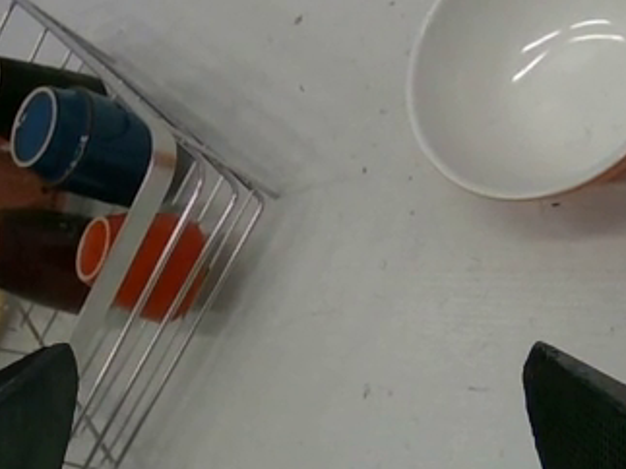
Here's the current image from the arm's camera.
From where the picture was taken, the surface at (92, 206) is about 22.0 inches away.
The distance between the lens and the surface at (322, 415) is 15.8 inches.
Relative to the camera, the surface at (396, 99) sits at a depth of 16.1 inches.
Measured from the camera, the surface at (188, 16) is 21.6 inches away.
